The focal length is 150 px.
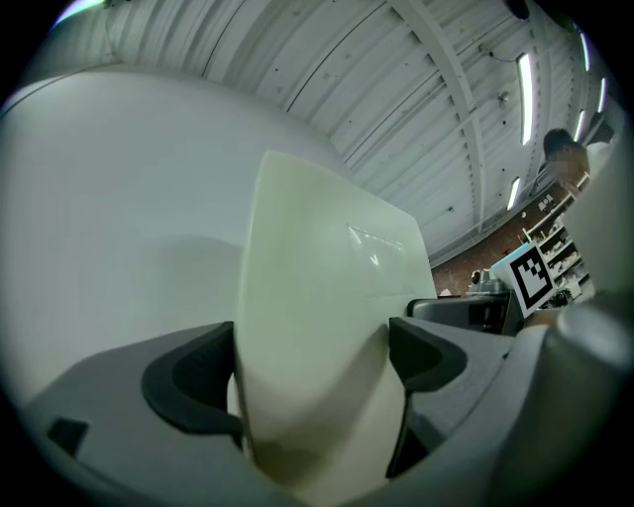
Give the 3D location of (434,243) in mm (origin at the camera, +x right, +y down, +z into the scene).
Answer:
(3324, -250, 3655)

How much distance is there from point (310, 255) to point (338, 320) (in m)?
0.044

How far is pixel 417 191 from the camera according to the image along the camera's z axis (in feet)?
6.387

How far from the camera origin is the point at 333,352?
0.262 feet

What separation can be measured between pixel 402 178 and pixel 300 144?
172.7cm

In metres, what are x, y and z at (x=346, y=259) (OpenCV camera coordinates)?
(0.019, 0.006, 0.101)

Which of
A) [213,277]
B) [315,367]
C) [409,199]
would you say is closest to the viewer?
[315,367]

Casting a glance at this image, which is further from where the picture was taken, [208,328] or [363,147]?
[363,147]

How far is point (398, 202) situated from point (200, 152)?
2.486 metres

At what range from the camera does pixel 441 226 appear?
2.917m

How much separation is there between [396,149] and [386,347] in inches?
76.54

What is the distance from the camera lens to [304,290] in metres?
0.085

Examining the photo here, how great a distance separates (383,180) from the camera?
1.747 meters

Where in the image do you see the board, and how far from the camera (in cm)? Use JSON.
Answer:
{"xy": [317, 287], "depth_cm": 8.9}

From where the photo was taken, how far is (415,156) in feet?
4.760

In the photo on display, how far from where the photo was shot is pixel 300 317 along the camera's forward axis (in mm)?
79

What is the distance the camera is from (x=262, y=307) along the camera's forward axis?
72 millimetres

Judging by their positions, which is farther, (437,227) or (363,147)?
(437,227)
